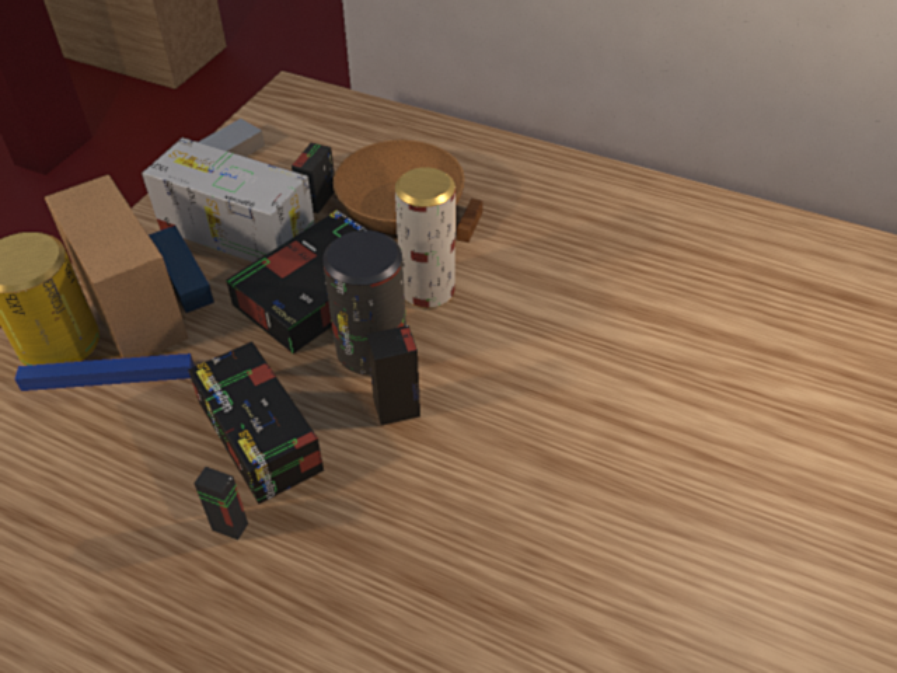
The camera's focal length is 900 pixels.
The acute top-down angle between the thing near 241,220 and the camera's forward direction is 64 degrees.
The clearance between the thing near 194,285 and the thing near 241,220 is 0.7 centimetres.
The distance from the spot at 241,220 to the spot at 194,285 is 7.8 centimetres.
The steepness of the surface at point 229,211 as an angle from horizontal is 90 degrees.
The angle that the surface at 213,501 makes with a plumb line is 0 degrees.
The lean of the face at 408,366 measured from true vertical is 0 degrees.
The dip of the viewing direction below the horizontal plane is 48 degrees.
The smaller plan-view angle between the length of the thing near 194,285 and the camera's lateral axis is 60 degrees.
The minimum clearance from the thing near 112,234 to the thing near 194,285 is 1.0 centimetres.
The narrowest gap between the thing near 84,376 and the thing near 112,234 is 0.5 centimetres.
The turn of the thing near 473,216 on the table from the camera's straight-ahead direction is 18 degrees.
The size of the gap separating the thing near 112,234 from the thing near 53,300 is 0.6 centimetres.
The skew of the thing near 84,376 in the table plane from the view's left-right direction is 6 degrees.
